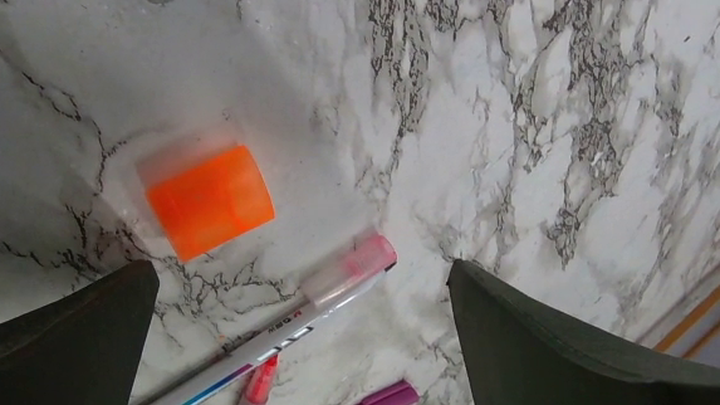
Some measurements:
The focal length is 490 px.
Q: Would the lens need a longer focus distance for the orange cap located at (207, 205) than for the magenta cap located at (397, 396)?
A: no
B: yes
A: A
Q: Sweeping the magenta cap located at (397, 396) farther from the orange cap located at (207, 205): fingers go on which side of the magenta cap located at (397, 396), left or right, in the camera view?
A: right
B: left
A: B
Q: Which side of the magenta cap located at (397, 396), right or left from the camera's view, is farther from the orange cap located at (207, 205) for a hand to reach in?
A: left
B: right
A: B
